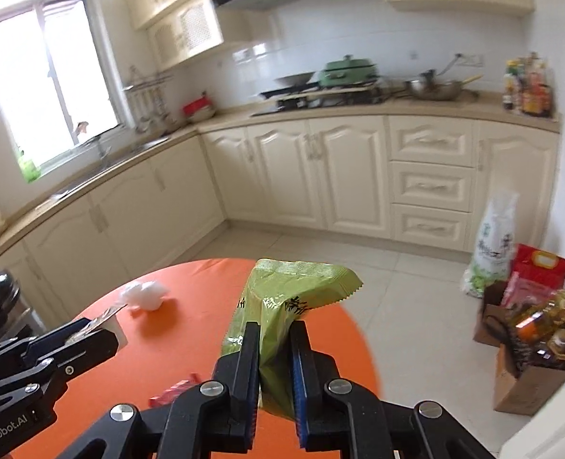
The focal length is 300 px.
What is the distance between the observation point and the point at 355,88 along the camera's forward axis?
1.225m

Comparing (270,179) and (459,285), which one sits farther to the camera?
(270,179)

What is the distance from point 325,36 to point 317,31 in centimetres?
6.4

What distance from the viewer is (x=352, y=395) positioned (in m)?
0.071

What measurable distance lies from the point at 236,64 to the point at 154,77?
0.648m

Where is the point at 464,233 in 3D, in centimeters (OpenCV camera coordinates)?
(85.2, 0.2, 119.4)

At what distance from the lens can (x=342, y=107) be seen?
123.9cm

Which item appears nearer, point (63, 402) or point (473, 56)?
point (63, 402)

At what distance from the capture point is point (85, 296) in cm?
124.1

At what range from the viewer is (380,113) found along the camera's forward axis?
1142 mm

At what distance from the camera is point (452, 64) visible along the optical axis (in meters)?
1.238

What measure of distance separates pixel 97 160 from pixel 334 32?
1.710m

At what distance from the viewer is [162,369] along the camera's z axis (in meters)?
0.319

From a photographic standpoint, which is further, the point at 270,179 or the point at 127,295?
the point at 270,179

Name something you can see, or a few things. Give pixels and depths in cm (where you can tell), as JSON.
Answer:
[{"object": "red wrapper", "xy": [174, 388]}, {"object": "green packet", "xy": [283, 303], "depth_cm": 10.5}]

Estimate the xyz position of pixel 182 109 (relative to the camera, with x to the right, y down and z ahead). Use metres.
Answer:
(-0.807, -1.002, 2.186)

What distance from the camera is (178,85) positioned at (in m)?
2.105

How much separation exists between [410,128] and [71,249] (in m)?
1.643
